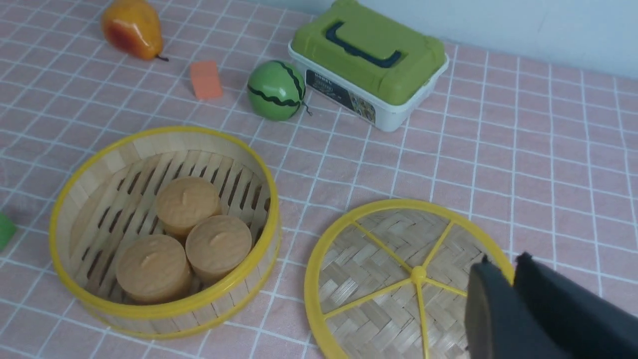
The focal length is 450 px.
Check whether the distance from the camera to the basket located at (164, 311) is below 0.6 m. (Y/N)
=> Y
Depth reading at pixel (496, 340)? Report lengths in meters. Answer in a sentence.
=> Measured from the camera, pixel (496, 340) is 0.078 m away.
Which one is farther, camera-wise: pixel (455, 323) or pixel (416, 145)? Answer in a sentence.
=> From the camera's viewpoint, the farther of pixel (455, 323) and pixel (416, 145) is pixel (416, 145).
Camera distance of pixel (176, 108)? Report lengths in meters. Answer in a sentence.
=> From the viewpoint of this photo, pixel (176, 108) is 0.598 m away.
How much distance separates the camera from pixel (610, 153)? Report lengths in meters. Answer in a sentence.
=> The camera's distance to pixel (610, 153) comes out to 0.555 m.
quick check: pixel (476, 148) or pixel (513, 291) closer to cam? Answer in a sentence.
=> Of pixel (513, 291) and pixel (476, 148), the one nearer the lens is pixel (513, 291).
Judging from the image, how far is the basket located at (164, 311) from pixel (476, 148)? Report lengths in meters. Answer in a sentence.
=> The distance separating the basket located at (164, 311) and pixel (476, 148) is roughly 0.400 m.
